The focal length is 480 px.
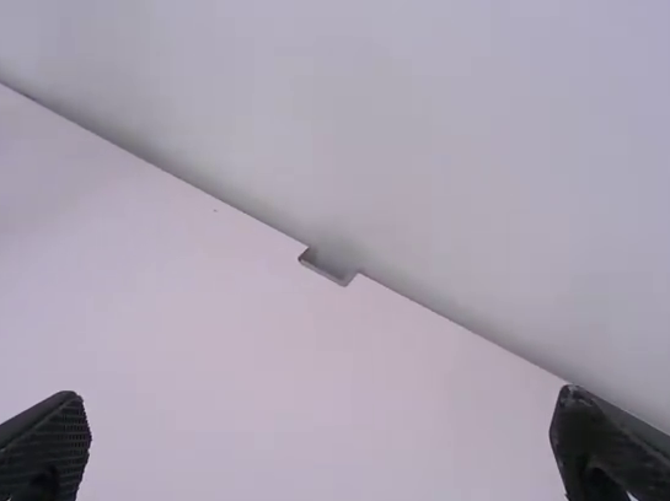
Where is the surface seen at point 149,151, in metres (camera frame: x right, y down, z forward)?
(-0.259, -0.138, 0.659)

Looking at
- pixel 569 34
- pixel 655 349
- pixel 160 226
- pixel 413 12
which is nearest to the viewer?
pixel 569 34

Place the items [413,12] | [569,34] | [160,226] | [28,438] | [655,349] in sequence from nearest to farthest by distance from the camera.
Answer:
[28,438] → [569,34] → [413,12] → [655,349] → [160,226]

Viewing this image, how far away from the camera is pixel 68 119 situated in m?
0.713

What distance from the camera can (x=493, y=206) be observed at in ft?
1.508

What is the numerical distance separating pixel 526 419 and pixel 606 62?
1.005 ft

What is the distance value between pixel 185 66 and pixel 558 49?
39.7 centimetres

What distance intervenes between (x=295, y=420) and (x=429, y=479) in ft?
0.377

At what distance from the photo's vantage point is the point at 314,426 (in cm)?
39.8

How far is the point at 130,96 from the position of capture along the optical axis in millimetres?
621

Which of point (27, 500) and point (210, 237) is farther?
point (210, 237)

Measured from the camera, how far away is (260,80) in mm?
512

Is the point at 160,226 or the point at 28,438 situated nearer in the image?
the point at 28,438

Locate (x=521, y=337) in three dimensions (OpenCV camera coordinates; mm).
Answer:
(196, 91, 517)

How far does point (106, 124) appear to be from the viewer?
676 millimetres

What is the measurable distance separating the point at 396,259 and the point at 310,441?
0.756ft

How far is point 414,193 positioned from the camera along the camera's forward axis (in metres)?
0.492

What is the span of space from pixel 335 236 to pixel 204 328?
0.195 meters

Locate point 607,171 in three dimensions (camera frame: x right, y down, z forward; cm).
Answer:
(22.1, -6.5, 39.6)

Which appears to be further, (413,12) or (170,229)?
(170,229)

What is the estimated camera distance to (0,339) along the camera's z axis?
39.9 centimetres

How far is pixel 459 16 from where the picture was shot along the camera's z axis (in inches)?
15.34

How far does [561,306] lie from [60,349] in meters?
0.462
